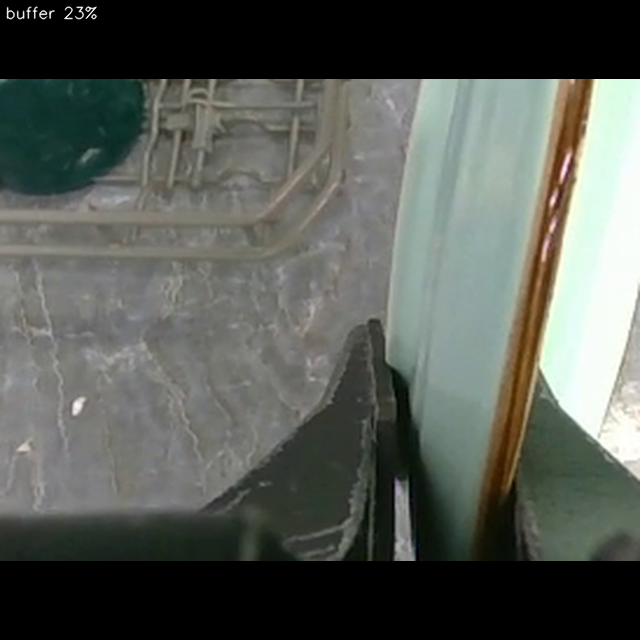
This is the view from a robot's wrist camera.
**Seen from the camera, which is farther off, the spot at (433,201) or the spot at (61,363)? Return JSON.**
{"value": "spot at (61,363)"}

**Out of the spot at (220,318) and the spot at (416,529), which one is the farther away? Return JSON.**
{"value": "spot at (220,318)"}

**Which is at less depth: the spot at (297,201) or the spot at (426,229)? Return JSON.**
{"value": "spot at (426,229)"}

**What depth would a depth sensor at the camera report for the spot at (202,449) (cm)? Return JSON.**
{"value_cm": 41.2}

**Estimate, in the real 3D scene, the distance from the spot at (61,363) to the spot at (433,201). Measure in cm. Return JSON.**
{"value_cm": 35.2}

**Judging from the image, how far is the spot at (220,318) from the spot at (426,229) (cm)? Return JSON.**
{"value_cm": 32.8}

